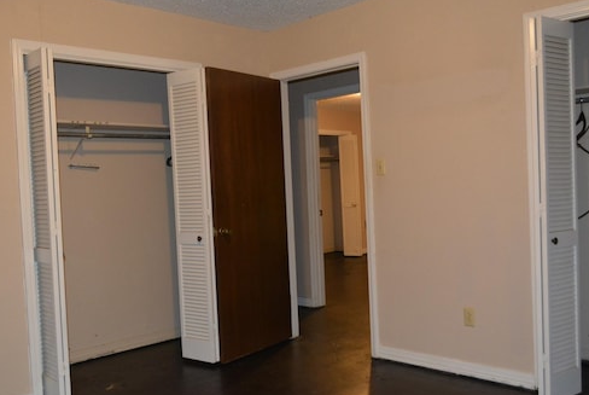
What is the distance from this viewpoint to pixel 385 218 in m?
4.07

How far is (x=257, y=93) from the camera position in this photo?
14.5 ft

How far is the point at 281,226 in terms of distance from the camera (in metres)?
4.63

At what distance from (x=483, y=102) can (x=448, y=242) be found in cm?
92

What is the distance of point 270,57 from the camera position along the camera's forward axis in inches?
189

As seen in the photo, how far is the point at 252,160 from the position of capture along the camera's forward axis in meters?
4.37

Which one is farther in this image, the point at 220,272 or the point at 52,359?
the point at 220,272

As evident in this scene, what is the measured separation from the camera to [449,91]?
3713mm

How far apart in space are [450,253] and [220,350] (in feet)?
5.77

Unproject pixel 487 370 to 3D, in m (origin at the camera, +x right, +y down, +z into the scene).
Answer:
(1.21, 1.09, 3.62)

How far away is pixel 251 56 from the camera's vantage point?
4.73 metres

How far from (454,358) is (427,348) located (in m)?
0.20

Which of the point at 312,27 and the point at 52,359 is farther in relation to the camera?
the point at 312,27

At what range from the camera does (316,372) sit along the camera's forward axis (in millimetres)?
3908

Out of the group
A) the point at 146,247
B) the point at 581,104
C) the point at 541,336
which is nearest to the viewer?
the point at 541,336

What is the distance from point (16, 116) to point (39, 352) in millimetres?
1424

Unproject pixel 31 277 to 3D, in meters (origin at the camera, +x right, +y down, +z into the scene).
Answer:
(-1.58, 0.48, 3.39)

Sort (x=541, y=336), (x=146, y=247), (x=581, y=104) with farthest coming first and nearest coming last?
(x=146, y=247) > (x=581, y=104) > (x=541, y=336)

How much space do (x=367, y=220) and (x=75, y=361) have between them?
7.96ft

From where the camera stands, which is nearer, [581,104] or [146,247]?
[581,104]

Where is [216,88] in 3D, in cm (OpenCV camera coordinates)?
(-56, -78, 410)

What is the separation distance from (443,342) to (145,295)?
239 centimetres

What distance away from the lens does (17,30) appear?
3.38 metres
